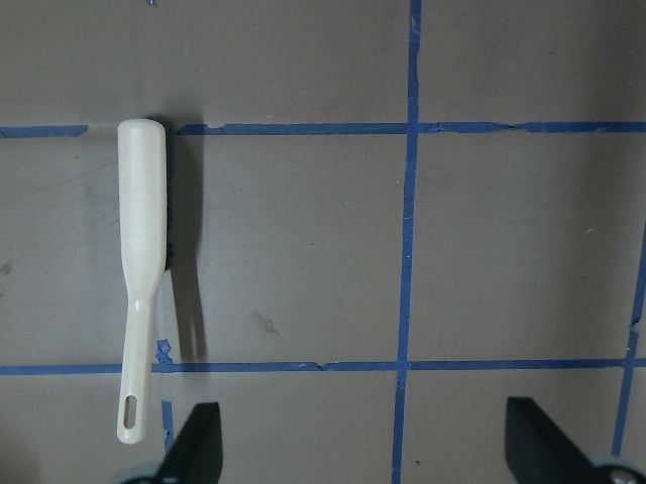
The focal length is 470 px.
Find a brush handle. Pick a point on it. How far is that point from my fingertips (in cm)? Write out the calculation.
Where the fingertips would meet: at (359, 410), depth ≈ 16.0 cm
Brush handle: at (142, 136), depth ≈ 38.7 cm
Ahead = object depth - fingertip depth = 38.7 - 16.0 = 22.7 cm
Right of the fingertips ≈ -16.2 cm
Down from the fingertips ≈ -14.5 cm
Total distance = √(ahead² + right² + down²) = √(22.7² + (-16.2)² + (-14.5)²) = 31.4 cm
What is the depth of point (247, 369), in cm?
48.6
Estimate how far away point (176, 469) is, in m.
0.111
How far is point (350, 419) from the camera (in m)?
0.498
